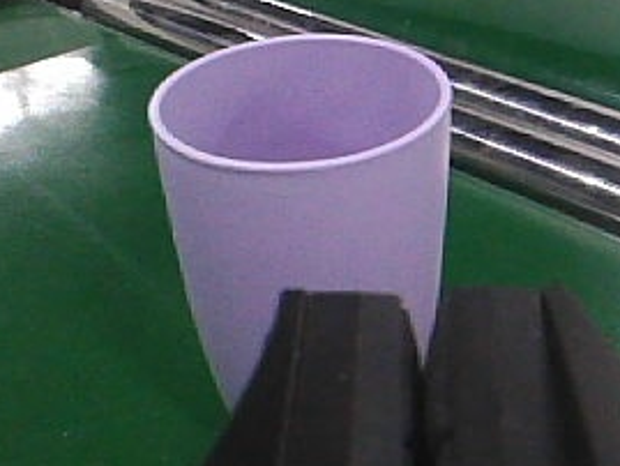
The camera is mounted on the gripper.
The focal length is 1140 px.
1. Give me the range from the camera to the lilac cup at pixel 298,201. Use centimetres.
26.2 centimetres
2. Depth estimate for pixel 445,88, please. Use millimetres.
283 millimetres
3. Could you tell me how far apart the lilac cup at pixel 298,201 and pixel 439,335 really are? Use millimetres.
149 millimetres
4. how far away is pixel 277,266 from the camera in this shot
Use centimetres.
27.4 centimetres
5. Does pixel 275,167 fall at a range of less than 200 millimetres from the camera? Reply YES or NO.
NO
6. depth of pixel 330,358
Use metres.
0.103 metres
